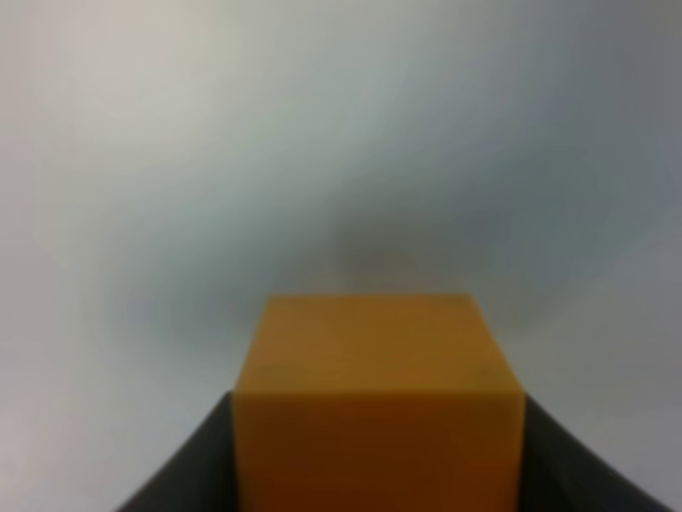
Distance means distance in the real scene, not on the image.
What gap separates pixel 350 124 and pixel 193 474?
82 mm

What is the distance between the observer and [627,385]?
0.172 meters

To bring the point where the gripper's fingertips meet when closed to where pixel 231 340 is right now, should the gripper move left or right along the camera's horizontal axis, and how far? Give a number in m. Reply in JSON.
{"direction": "left", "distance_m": 0.031}

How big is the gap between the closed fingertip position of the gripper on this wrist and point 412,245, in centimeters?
5.0

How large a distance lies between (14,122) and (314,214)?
69 millimetres

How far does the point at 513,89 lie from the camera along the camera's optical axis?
14.7cm

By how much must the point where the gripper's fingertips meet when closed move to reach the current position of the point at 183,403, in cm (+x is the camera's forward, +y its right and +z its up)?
(4.9, -4.4, -0.8)

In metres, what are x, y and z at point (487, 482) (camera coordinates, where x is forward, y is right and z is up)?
(0.104, 0.023, -0.036)

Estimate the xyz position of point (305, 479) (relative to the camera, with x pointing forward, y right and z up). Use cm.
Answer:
(10.3, -0.6, -3.5)

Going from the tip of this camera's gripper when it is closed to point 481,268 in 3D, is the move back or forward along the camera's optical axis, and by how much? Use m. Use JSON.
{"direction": "forward", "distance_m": 0.038}

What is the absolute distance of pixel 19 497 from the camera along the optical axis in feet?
0.591

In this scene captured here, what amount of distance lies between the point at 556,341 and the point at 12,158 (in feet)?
0.451

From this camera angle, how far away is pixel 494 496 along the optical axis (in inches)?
4.12

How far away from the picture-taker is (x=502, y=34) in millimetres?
143

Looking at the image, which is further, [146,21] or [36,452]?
[36,452]

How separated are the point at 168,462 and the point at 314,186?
0.070 metres

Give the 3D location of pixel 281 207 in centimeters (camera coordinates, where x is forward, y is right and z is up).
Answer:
(15.3, -1.4, 1.2)

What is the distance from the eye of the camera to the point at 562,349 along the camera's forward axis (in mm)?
167

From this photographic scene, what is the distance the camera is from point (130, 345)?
0.163 meters

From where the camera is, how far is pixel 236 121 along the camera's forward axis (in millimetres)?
147

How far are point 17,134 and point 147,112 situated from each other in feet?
0.096

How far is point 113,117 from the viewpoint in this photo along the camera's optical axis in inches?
5.76

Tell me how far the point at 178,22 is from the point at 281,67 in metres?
0.024
